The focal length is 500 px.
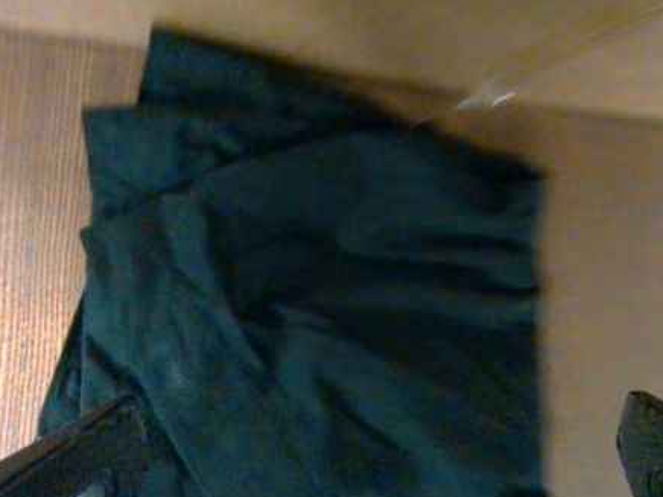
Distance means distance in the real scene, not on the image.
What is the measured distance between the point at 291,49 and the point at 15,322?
0.634 ft

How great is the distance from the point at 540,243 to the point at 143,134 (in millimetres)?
263

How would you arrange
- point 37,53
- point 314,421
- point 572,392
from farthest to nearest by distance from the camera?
point 572,392
point 314,421
point 37,53

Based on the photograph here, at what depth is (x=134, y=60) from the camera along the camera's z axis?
10.56 inches

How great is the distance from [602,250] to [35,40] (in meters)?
0.38

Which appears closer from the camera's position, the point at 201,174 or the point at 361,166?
the point at 201,174

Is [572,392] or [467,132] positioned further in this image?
[572,392]

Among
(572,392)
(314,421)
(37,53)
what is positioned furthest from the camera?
(572,392)

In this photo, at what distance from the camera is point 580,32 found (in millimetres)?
234

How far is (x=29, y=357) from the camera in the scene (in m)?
0.25

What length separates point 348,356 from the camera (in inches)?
11.89

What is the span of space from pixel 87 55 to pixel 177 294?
12.9 cm

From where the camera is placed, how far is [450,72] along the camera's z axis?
0.939ft

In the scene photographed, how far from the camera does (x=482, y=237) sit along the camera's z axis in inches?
12.87

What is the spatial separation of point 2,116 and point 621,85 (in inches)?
13.80

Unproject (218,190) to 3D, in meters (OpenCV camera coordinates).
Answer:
(-0.061, -0.032, 0.280)

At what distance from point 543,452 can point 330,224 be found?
22.7 centimetres

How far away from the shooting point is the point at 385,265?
1.017ft

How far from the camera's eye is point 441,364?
0.32 m

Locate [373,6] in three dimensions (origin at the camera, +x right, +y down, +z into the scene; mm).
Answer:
(19, -110, 223)

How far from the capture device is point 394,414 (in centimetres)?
30.9

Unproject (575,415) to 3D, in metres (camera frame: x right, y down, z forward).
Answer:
(0.182, 0.125, 0.350)
